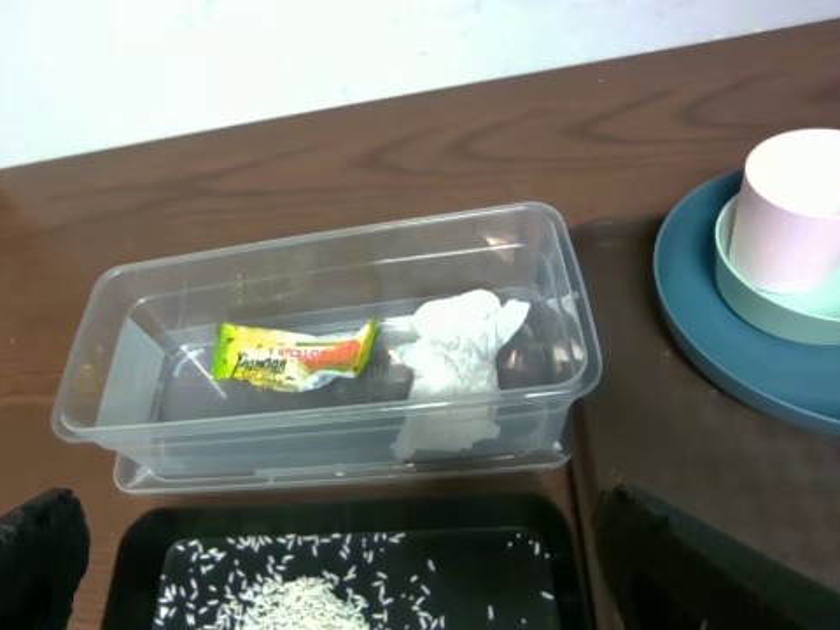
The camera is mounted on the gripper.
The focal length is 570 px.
Q: The yellow-green-orange snack wrapper at (287, 361) is not as close as the cup at (816, 186) to which side edge of the photo, right or left?
A: right
B: left
A: A: right
Q: Would shifting the cup at (816, 186) to the left, in the camera's view, reduce its clearance from the white tissue at (462, 324)?
A: yes
B: no
A: A: yes
Q: If you convert top-origin pixel y to y-up coordinates using y' = height - y, which has the smaller y', the cup at (816, 186) or the white tissue at (462, 324)?
A: the white tissue
B: the cup
A: A: the white tissue
Q: If the photo were rotated 180 degrees, which side would the yellow-green-orange snack wrapper at (287, 361) end up on, right or left?
A: left
B: right
A: B: right
Q: Pushing a blind up over this picture from the bottom, which disappears first: the yellow-green-orange snack wrapper at (287, 361) or the cup at (816, 186)?
A: the yellow-green-orange snack wrapper
B: the cup
A: A: the yellow-green-orange snack wrapper
